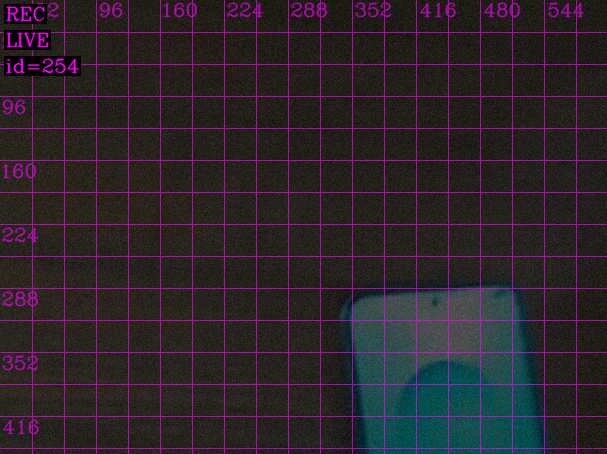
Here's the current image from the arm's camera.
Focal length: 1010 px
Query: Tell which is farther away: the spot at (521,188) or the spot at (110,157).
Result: spot at (521,188)
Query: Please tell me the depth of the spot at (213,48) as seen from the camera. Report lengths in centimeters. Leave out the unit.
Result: 36.5
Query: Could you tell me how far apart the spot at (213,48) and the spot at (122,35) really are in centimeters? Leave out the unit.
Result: 3.4
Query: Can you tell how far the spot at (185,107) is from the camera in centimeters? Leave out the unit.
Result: 35.7
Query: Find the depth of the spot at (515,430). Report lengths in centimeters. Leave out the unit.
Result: 37.6
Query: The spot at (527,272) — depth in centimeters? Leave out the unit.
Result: 40.0
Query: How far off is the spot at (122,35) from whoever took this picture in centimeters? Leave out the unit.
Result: 35.2
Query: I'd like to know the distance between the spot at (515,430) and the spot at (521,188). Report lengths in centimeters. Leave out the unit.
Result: 9.1
